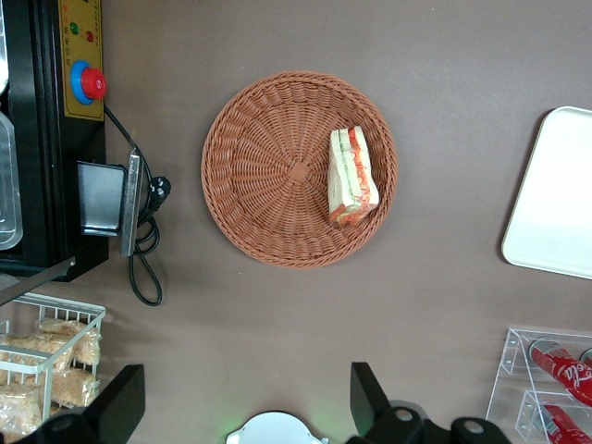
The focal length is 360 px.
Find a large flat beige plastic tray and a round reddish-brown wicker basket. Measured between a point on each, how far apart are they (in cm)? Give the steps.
Large flat beige plastic tray: at (560, 212), depth: about 59.6 cm
Round reddish-brown wicker basket: at (258, 166), depth: about 57.4 cm
Gap across the image: about 50.6 cm
Depth gap = 59.6 - 57.4 = 2.2 cm
Total distance = sqrt(gap across the image^2 + depth gap^2) = sqrt(50.6^2 + 2.2^2) = 50.6 cm
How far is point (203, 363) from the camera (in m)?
0.665
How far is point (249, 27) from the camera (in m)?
0.543
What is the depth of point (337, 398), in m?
0.677
